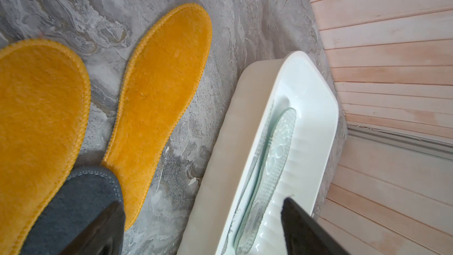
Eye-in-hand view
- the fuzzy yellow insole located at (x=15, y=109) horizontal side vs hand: Left
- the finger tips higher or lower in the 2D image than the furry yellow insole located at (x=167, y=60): Lower
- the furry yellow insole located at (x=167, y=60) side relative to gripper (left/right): Left
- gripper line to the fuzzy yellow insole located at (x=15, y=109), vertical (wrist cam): 1.1 inches up
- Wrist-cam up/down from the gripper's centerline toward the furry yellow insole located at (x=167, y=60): Up
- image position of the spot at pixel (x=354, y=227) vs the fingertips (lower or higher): Lower
